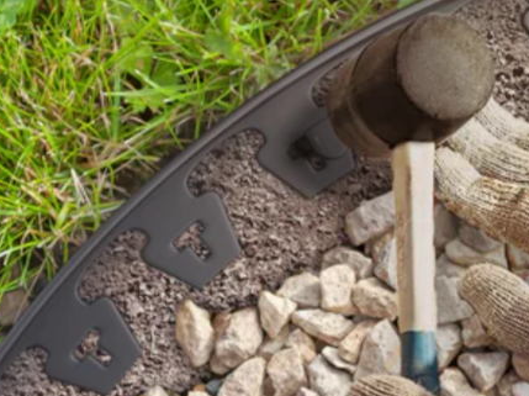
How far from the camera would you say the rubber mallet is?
The depth is 88.1 centimetres.
